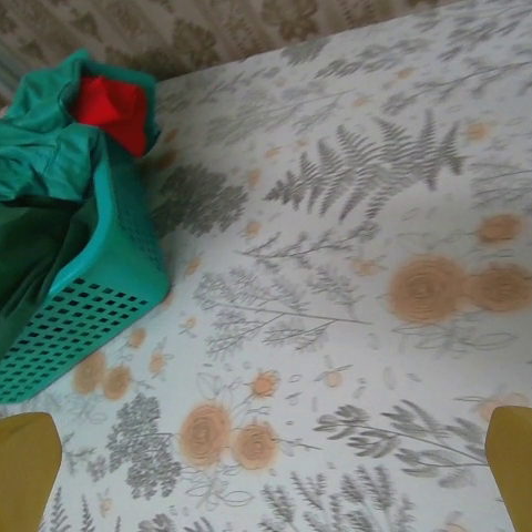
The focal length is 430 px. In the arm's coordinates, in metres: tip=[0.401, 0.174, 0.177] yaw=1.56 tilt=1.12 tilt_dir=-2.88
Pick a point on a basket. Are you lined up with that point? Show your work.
Basket: at (115, 282)
Spot straight below the gripper: (435, 501)
Gap right in the picture ≈ -0.174 m
Gap up in the picture ≈ 0.144 m
Picture right, in the arm's axes = (cos(yaw), sin(yaw)) = (cos(1.56), sin(1.56)) = (0.011, 1.000)
Picture up, in the arm's axes = (-sin(yaw), cos(yaw)) = (-1.000, 0.011)
Move = gap right × picture right + gap up × picture up = -0.174 × (0.011, 1.000) + 0.144 × (-1.000, 0.011) = (-0.146, -0.172) m
Target = tip + move = (0.401, 0.174) + (-0.146, -0.172) = (0.255, 0.002) m
Length of the move = √((-0.146)² + (-0.172)²) = 0.226 m
Lined up (within 0.02 m)? 0.226 ≥ 0.02, so no
